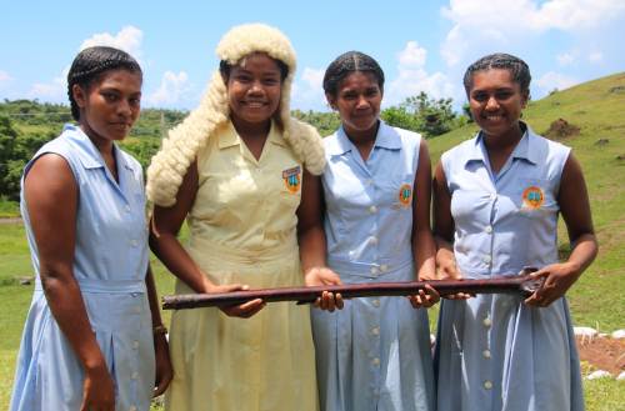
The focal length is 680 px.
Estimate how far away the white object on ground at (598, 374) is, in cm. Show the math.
Edge pixels: (585, 376), (609, 372)
True size ≈ 20.9 cm
Size in pixels = sqrt((609 - 585)^2 + (376 - 372)^2) = 24 px
Distance from the camera = focal length * true size / size in pixels = 680 * 20.9 / 24 = 592.2 cm
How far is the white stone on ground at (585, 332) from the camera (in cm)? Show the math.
Edge pixels: (573, 331), (598, 332)
True size ≈ 27.2 cm
Size in pixels = sqrt((598 - 573)^2 + (332 - 331)^2) = 25 px
Distance from the camera = focal length * true size / size in pixels = 680 * 27.2 / 25 = 739.8 cm
